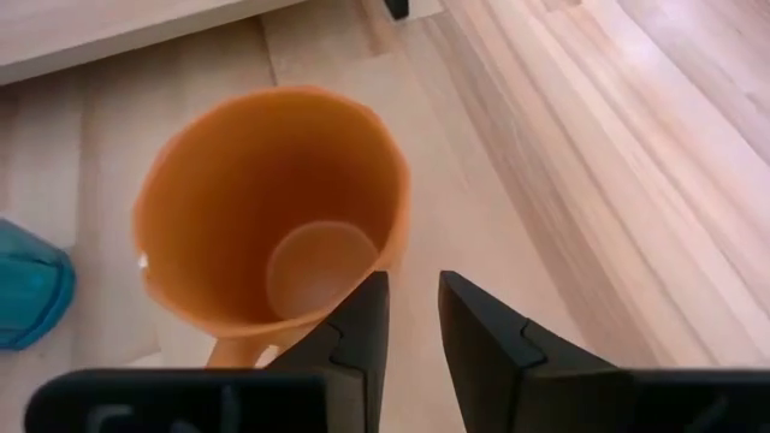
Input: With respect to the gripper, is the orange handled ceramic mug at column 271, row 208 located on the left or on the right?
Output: left
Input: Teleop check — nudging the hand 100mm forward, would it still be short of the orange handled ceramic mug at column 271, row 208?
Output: no
